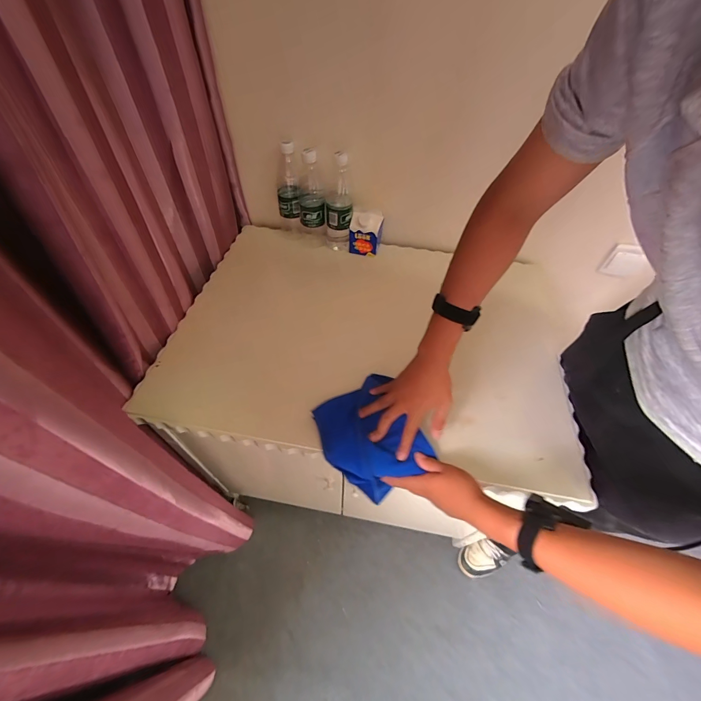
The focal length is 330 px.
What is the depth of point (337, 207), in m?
0.764
